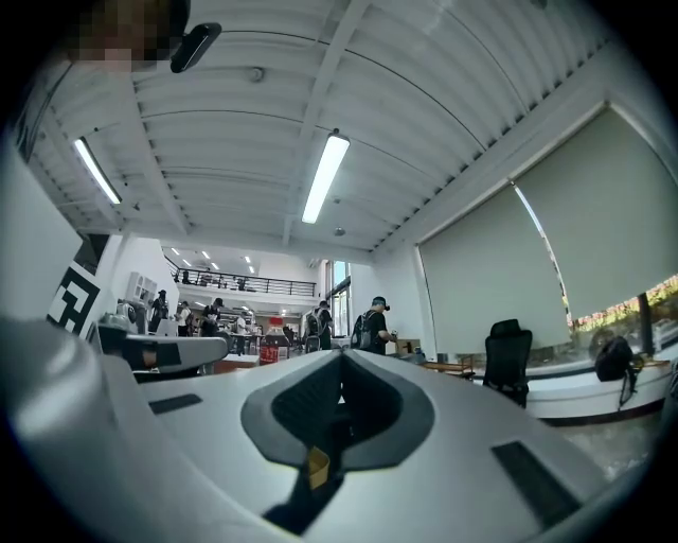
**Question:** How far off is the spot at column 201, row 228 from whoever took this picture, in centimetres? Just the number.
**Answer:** 240.6

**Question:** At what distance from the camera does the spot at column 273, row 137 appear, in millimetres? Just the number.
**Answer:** 1264

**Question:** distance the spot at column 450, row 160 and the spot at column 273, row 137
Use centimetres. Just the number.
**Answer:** 201.7

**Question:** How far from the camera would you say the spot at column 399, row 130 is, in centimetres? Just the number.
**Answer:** 124.7

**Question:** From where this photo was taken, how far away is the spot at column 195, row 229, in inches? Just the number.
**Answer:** 92.9

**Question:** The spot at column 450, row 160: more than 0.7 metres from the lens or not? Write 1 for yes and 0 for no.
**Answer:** 1

